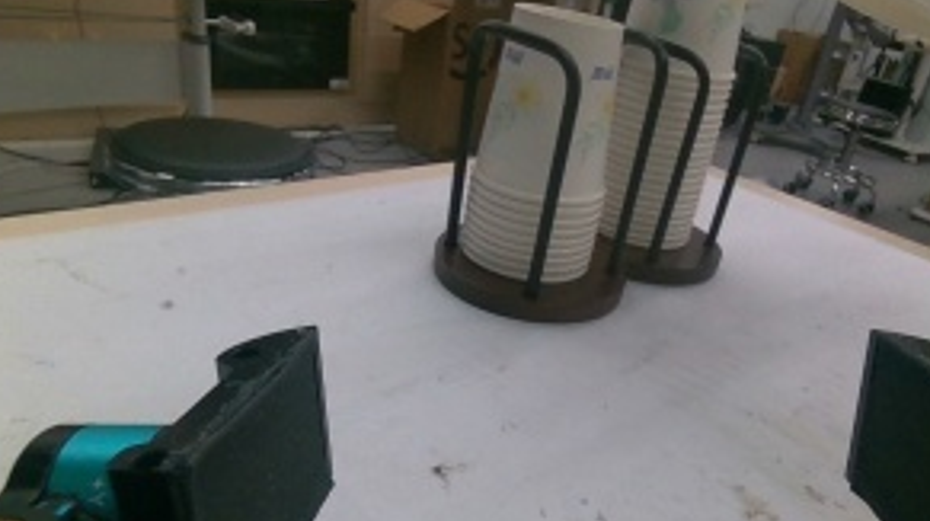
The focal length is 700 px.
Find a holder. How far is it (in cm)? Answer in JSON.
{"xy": [576, 302], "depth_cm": 35.7}
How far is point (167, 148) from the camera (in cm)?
108.8
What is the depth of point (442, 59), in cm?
255.1
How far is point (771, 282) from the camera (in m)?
0.457
